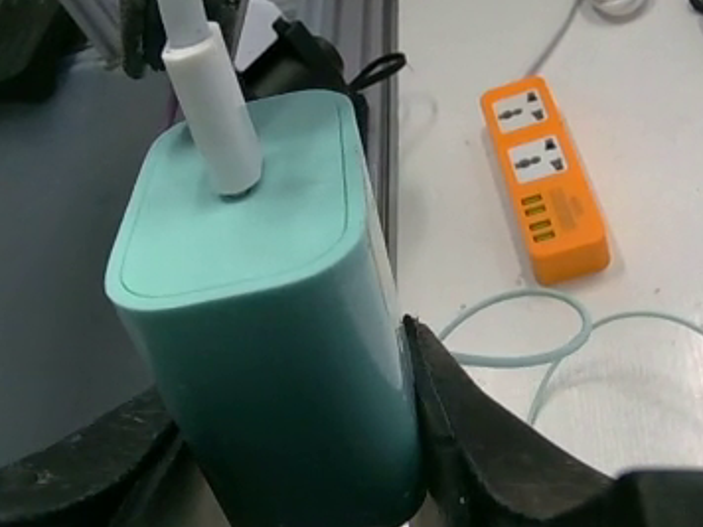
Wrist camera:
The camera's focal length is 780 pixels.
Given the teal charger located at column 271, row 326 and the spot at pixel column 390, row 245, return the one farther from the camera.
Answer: spot at pixel column 390, row 245
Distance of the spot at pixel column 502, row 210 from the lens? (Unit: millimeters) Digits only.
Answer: 542
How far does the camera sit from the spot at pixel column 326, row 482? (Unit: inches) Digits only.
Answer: 4.2
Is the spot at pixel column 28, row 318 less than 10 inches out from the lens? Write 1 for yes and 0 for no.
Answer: 0
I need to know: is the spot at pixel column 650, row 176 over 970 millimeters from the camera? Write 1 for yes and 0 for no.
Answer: 0
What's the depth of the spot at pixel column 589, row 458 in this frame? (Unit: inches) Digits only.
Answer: 16.7
